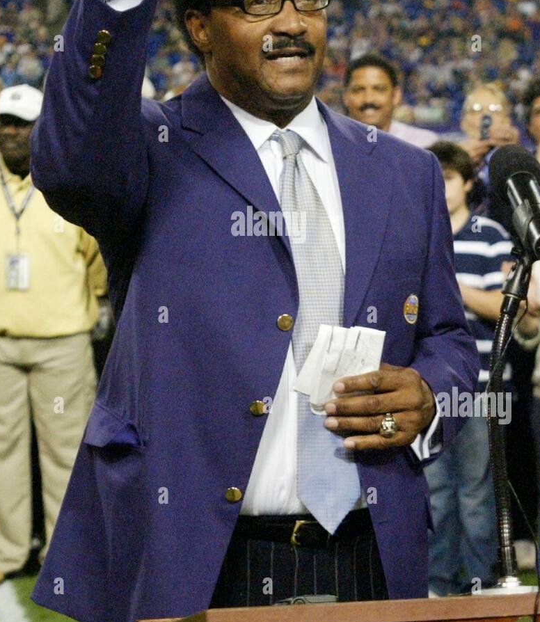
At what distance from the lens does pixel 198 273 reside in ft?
6.82

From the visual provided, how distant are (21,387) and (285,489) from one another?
3591 millimetres

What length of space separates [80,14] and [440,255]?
79 centimetres

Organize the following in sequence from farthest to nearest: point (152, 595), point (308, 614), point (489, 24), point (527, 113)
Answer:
point (489, 24) > point (527, 113) > point (152, 595) > point (308, 614)

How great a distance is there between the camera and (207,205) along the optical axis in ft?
6.91

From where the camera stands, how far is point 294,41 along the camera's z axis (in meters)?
2.11

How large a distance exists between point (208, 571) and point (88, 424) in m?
0.33

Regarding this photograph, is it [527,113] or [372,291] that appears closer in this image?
[372,291]

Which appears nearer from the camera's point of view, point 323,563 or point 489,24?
point 323,563

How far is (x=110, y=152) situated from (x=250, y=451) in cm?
50

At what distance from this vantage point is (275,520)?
2068 mm

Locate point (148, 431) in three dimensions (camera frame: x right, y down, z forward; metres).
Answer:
(-0.19, 0.19, 2.06)

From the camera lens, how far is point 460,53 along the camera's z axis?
14.6m

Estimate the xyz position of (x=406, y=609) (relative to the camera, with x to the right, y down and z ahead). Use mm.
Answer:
(156, 342, 1528)

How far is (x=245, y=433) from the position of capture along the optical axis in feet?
6.66

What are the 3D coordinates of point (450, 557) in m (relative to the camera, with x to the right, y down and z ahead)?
(0.70, 0.95, 5.14)

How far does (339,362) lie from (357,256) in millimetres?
218

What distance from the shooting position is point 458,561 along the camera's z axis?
17.2 ft

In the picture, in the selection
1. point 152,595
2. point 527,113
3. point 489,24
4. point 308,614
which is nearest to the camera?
point 308,614

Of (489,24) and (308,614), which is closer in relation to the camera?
(308,614)

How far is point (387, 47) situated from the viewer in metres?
14.9

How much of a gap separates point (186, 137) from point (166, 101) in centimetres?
14

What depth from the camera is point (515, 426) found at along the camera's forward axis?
5.46 meters
